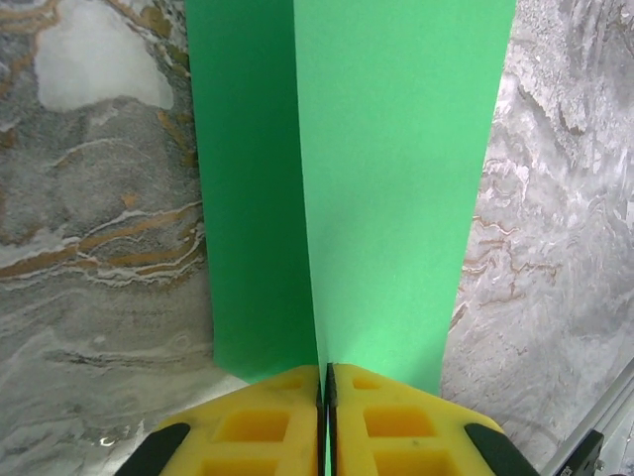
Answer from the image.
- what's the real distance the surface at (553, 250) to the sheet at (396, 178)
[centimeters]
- 15.2 cm
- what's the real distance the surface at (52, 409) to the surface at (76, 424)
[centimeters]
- 0.7 cm
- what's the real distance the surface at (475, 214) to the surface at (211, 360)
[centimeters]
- 11.4 cm
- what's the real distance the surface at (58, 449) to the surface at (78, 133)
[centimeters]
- 6.2 cm
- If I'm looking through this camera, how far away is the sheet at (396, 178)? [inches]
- 4.4 in
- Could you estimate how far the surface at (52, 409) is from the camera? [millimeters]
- 74 mm
